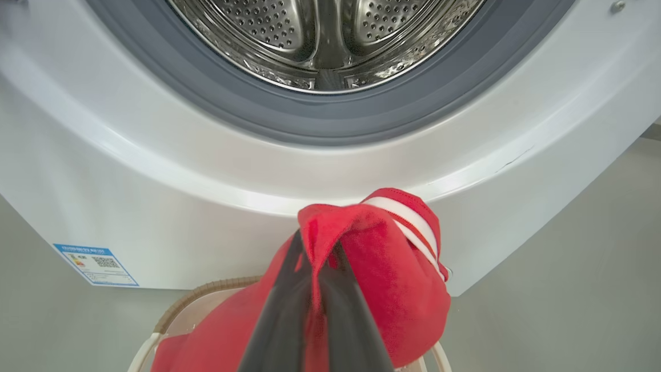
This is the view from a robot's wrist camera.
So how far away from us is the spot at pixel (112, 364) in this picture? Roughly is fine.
330 millimetres.

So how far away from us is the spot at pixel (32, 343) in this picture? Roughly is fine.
326 millimetres.

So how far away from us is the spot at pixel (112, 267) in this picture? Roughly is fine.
337 millimetres.

